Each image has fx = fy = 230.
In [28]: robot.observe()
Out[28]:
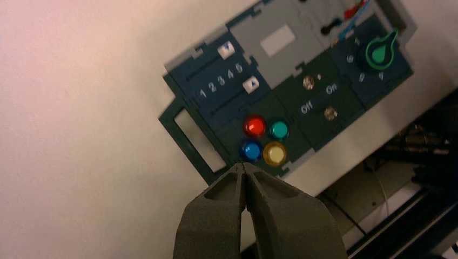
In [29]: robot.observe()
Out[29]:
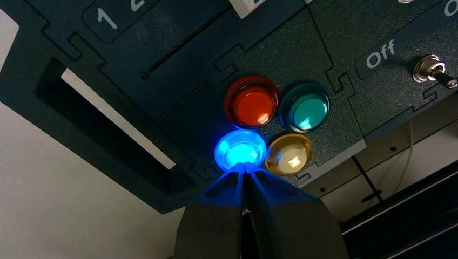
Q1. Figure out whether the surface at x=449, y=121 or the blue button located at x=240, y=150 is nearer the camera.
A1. The blue button located at x=240, y=150

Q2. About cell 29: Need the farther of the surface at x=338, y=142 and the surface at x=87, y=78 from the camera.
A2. The surface at x=338, y=142

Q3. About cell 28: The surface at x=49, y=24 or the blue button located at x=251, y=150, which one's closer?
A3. The blue button located at x=251, y=150

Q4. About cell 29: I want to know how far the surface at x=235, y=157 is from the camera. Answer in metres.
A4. 0.140 m

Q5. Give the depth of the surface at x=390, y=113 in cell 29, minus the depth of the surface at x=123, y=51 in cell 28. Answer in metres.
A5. -0.222 m

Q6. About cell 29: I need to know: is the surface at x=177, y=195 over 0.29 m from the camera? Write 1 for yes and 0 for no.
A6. 0

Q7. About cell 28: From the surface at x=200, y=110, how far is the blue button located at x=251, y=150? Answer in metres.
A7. 0.086 m

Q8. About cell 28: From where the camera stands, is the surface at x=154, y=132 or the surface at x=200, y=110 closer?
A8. The surface at x=200, y=110

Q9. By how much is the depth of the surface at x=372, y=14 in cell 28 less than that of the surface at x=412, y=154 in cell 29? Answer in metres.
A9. 0.069 m

